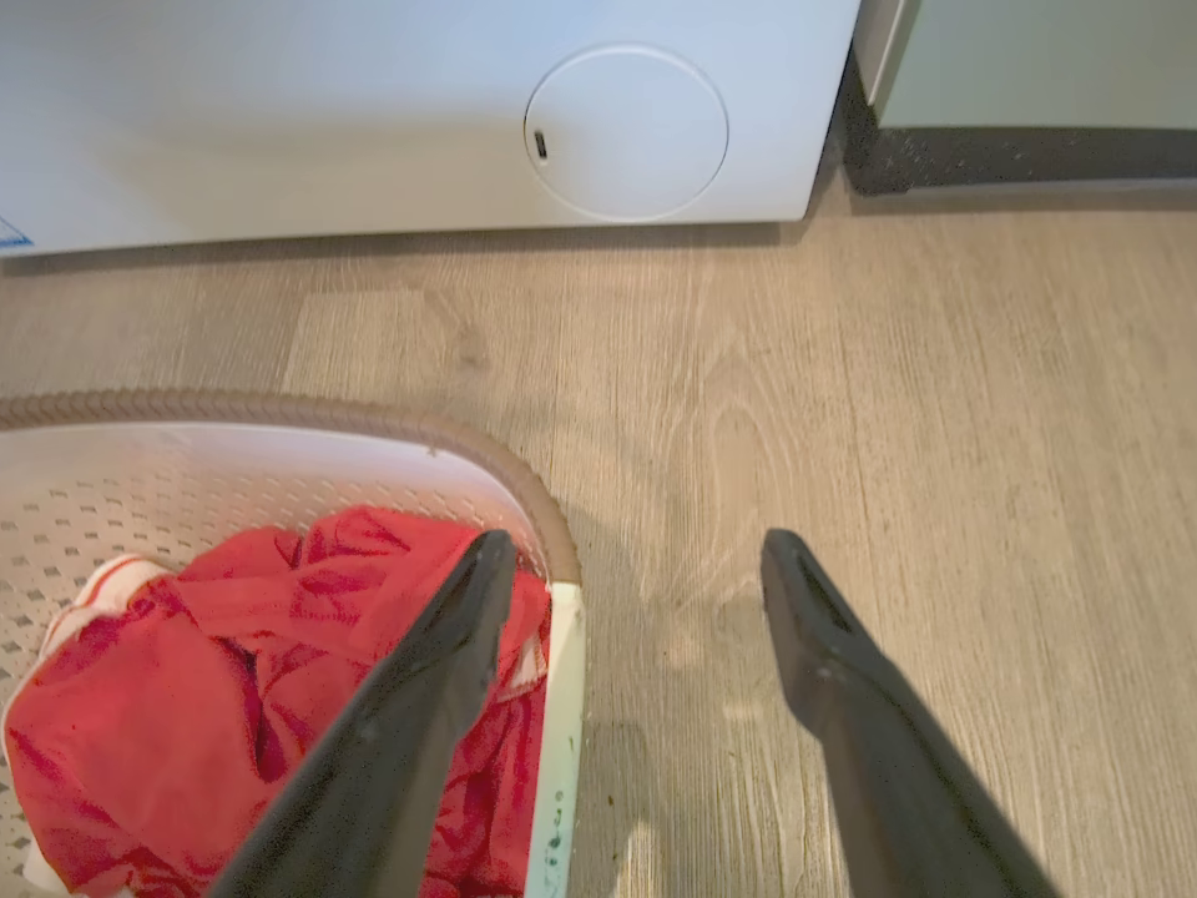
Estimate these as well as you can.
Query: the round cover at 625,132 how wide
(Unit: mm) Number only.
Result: 110
